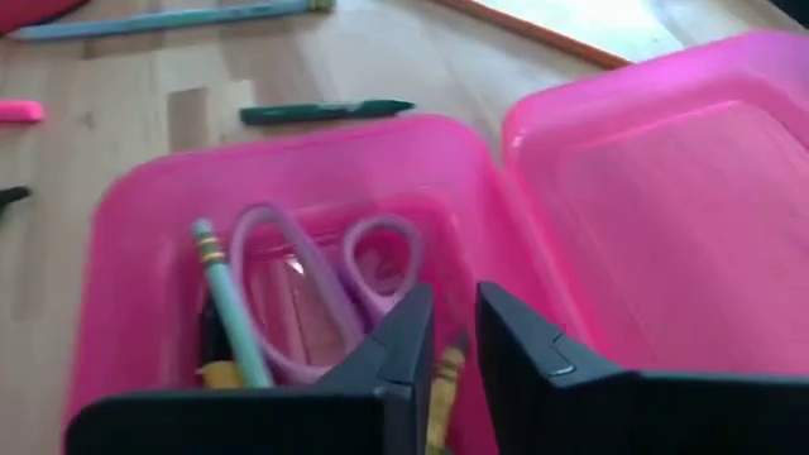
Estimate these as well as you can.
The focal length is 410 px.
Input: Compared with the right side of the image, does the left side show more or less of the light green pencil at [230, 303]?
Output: more
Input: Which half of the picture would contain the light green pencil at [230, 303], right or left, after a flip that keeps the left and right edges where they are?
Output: left
